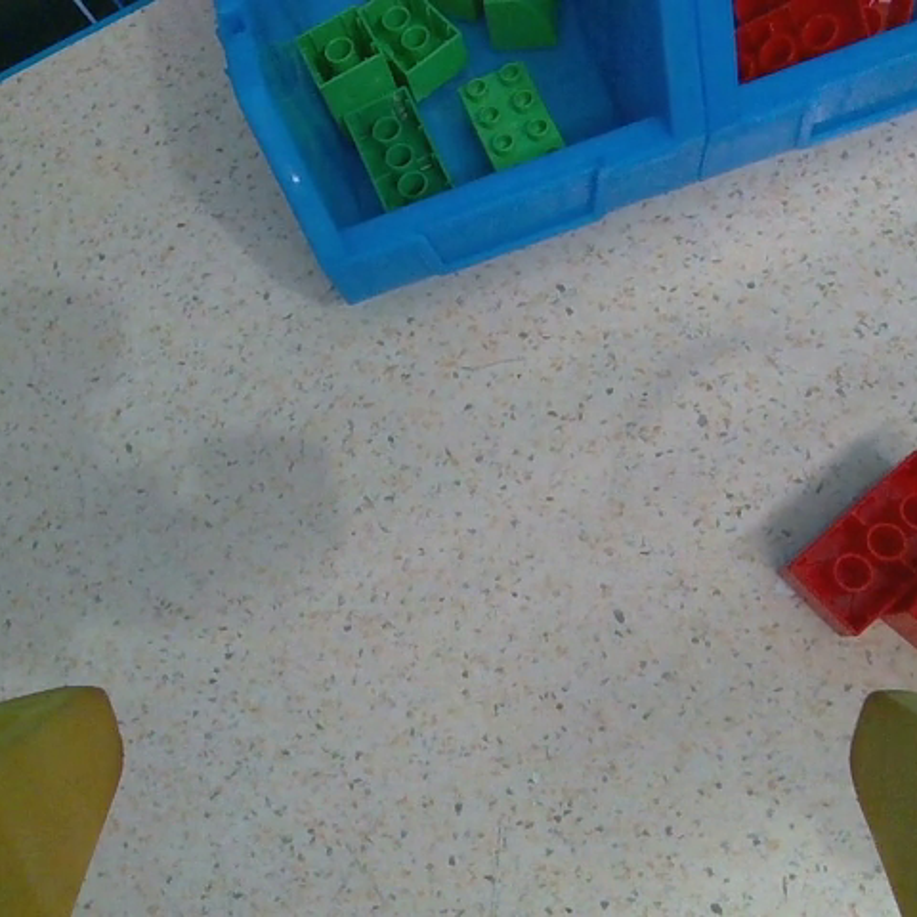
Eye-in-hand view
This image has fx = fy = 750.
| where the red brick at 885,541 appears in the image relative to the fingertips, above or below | above |
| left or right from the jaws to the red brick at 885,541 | right |
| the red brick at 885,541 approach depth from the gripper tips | 15.3 cm |
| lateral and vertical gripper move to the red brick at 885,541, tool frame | 14.2 cm right; 7.1 cm down |
